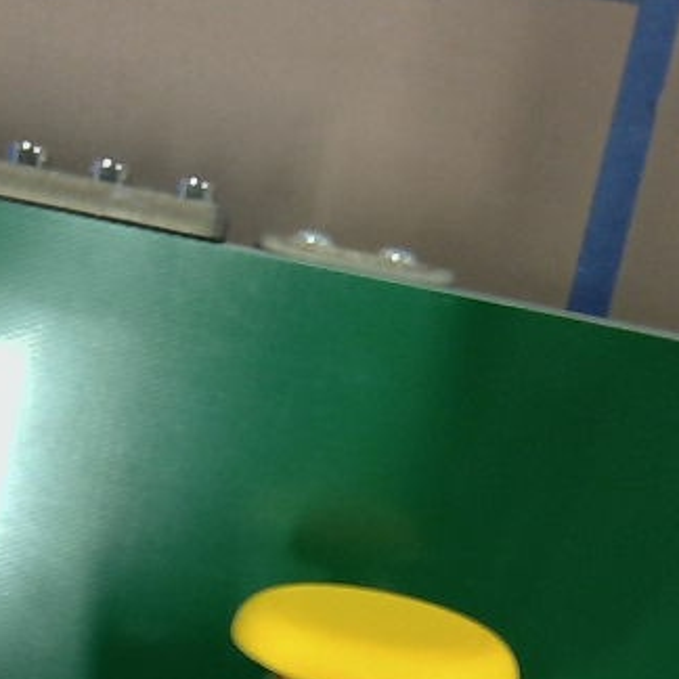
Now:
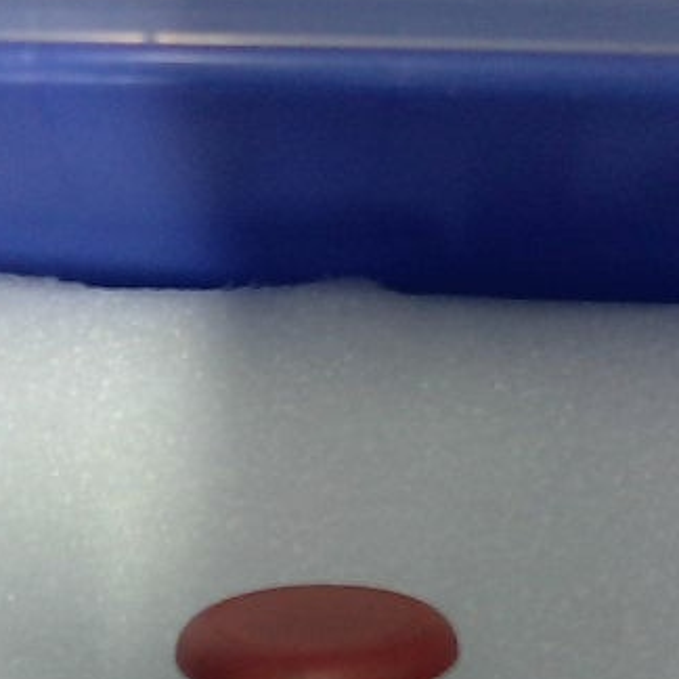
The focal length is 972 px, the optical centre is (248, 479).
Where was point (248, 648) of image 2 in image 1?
moved
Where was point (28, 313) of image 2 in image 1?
out of view
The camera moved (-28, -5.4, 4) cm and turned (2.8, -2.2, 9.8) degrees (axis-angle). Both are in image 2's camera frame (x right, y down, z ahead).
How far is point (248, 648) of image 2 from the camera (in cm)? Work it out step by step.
Match in image 1: it moved, so can't triangulate
Depth by eye ≈ 12.6 cm
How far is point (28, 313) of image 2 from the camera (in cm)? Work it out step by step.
Match in image 1: out of view, so can't triangulate
Depth by eye ≈ 15.4 cm
